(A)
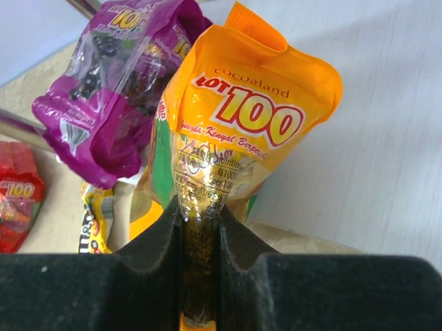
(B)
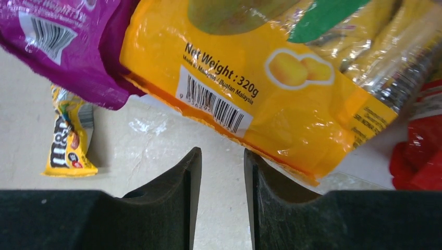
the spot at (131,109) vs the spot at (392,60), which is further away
the spot at (131,109)
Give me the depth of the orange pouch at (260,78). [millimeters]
106 millimeters
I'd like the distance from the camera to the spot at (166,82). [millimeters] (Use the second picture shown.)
121 millimeters
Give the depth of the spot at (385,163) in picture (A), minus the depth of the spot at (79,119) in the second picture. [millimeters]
-58 millimeters
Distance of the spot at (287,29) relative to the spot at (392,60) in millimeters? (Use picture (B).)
49 millimeters
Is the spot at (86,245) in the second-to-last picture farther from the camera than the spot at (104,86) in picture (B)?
yes
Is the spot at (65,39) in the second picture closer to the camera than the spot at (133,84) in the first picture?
yes
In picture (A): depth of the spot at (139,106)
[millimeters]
237 millimeters
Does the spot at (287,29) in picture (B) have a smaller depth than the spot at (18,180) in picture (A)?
yes
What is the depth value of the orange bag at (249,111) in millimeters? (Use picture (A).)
105 millimeters
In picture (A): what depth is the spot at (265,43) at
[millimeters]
115 millimeters
